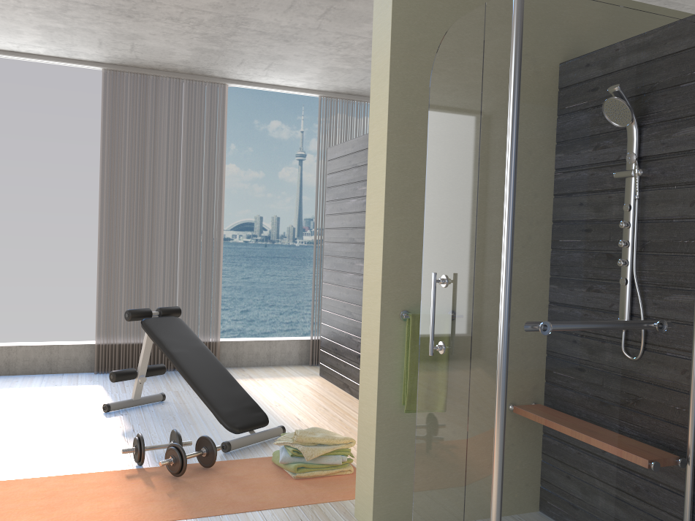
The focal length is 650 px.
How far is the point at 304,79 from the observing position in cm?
602

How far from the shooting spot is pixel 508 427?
2.02 meters

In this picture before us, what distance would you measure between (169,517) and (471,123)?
214 cm

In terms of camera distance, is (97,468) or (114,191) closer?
(97,468)

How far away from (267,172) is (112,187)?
101ft

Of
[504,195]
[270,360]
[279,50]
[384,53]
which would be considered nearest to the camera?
[504,195]

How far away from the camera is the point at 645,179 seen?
2.19 metres

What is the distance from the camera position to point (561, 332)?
208cm

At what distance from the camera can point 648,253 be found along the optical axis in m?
2.20

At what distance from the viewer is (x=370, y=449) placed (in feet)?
9.30

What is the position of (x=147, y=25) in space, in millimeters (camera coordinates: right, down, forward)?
(-1432, -1684, 4654)

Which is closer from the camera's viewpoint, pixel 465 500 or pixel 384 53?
pixel 465 500

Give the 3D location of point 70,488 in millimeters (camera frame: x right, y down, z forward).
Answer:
(-1363, 1122, 3184)

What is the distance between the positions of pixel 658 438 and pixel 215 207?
468cm

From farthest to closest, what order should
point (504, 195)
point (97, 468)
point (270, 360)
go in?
point (270, 360) > point (97, 468) > point (504, 195)

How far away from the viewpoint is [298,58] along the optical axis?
5.33m

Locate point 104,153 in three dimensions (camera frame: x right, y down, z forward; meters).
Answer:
(-2.18, -0.96, 5.81)

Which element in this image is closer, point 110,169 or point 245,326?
point 110,169

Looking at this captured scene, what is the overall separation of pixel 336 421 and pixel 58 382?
99.1 inches

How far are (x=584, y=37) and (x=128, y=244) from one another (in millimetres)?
4752

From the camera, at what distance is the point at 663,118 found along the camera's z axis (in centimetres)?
221

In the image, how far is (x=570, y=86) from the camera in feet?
6.75

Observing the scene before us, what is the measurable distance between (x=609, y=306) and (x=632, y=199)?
368 millimetres
